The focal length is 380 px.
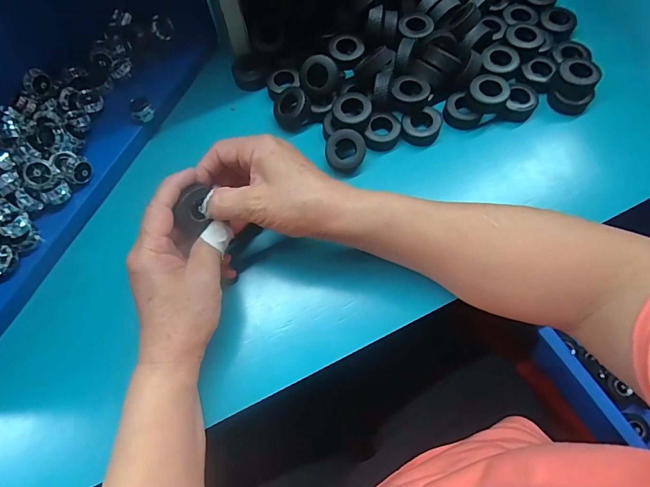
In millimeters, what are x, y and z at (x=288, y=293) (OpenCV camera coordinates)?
(-33, 44, 332)

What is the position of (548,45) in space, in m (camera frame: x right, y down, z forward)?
(0.245, -0.218, 0.437)

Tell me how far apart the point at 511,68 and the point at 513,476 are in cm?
36.2

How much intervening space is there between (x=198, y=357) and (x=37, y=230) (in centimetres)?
19.7

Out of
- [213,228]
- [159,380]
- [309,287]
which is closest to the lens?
[159,380]

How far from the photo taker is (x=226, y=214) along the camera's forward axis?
0.894 ft

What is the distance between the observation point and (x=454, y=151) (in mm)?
396

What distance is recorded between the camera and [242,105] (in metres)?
0.415

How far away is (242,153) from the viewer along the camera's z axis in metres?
0.285

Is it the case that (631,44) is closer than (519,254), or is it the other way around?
(519,254)

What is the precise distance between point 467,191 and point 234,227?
22.3cm

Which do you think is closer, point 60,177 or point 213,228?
point 213,228

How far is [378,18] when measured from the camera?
1.301ft

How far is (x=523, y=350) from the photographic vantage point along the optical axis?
550mm

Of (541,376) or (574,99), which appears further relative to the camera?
(541,376)

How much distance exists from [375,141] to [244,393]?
0.256m

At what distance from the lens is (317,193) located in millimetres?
263

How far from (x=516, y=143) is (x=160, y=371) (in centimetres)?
38.4

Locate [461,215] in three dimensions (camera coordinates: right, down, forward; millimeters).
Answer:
(96, -20, 278)

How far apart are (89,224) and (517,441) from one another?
47.1 centimetres

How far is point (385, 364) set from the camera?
0.535 metres

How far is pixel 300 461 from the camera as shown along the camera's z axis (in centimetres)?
50.2

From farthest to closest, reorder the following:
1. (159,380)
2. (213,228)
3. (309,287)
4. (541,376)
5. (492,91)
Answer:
(541,376) → (492,91) → (309,287) → (213,228) → (159,380)
